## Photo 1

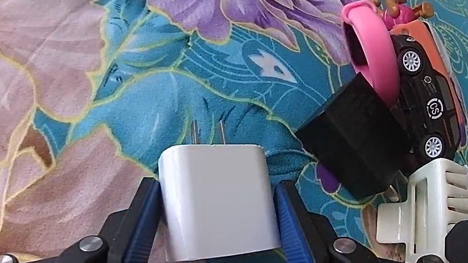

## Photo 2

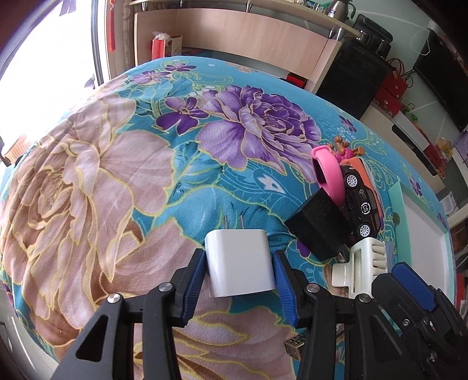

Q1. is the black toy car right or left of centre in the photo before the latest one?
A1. Right.

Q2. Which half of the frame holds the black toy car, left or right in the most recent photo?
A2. Right.

